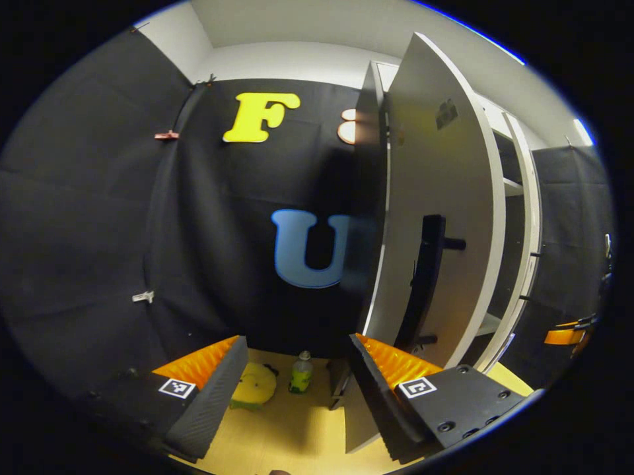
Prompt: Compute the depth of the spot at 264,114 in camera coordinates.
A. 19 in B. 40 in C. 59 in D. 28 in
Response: D.

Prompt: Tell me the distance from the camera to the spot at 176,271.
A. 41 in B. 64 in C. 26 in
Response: C.

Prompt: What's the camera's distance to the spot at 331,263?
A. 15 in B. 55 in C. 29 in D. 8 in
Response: C.

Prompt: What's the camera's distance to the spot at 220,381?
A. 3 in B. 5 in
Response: A.

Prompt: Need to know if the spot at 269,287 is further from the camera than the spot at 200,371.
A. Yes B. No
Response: A.

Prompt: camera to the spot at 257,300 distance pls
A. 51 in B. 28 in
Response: B.

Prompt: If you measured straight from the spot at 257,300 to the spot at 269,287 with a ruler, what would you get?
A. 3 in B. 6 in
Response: A.

